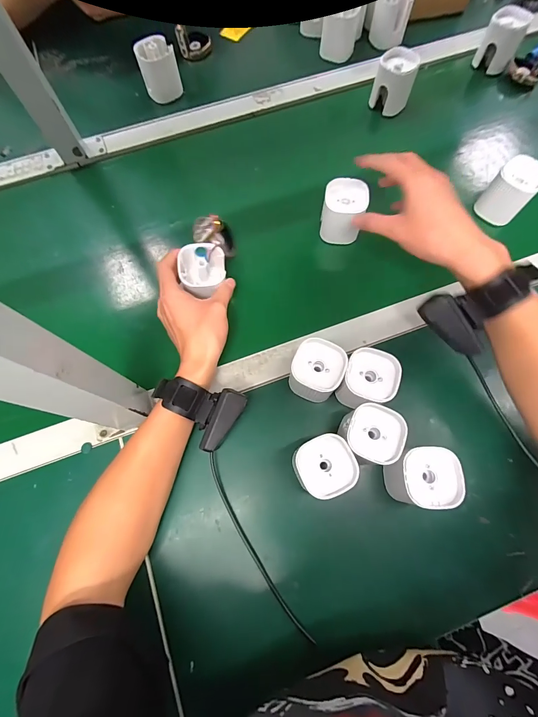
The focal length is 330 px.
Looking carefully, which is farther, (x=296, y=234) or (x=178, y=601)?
(x=296, y=234)

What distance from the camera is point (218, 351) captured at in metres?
0.36

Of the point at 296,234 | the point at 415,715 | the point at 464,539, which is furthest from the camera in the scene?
the point at 296,234

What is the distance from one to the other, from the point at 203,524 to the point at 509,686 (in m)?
0.27

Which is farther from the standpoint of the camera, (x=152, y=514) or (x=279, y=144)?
(x=279, y=144)

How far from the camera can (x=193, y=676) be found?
0.31 metres

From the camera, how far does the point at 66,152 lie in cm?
50.9

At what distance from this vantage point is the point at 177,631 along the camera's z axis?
1.059 feet

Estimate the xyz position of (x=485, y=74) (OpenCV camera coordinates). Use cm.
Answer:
(39.0, -51.1, 58.8)

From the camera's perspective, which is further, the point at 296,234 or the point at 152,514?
the point at 296,234

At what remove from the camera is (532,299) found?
0.29 meters

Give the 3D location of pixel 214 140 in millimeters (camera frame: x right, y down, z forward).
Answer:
(-94, -374, 562)

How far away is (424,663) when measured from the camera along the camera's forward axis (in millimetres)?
253

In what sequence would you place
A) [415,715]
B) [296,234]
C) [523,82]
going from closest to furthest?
1. [415,715]
2. [296,234]
3. [523,82]

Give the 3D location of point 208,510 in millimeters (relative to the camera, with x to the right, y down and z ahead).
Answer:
(-67, 170, 364)

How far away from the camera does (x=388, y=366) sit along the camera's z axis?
346 millimetres

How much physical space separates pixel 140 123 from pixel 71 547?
0.63 metres

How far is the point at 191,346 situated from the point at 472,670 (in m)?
0.35

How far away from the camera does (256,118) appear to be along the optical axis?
1.812ft

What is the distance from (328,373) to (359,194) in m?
0.25

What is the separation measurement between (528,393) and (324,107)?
21.50 inches

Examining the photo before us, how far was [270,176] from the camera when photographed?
59.7 cm

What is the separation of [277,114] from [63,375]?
0.56m
